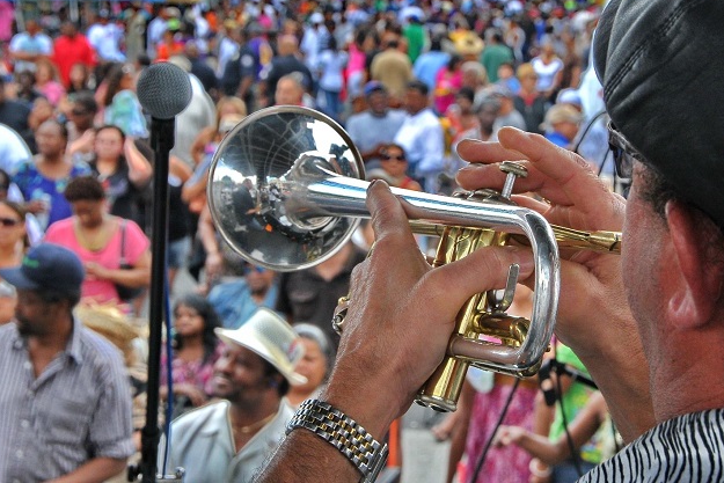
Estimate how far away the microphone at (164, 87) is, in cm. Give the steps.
Opposite edges: (164, 62), (164, 120)
Physical span parallel to the image plane ≈ 13.2 cm
Span in the image = 120 − 62 = 58 px
Focal length ≈ 1270 px
Depth = focal length × physical span / span in the image = 1270 × 13.2 / 58 = 289.0 cm
